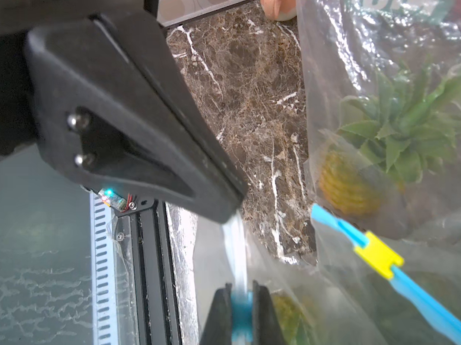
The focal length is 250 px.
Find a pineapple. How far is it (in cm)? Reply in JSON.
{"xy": [400, 134], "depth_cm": 19.8}
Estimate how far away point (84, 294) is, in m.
0.384
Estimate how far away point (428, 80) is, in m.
0.165
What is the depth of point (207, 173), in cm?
9.0
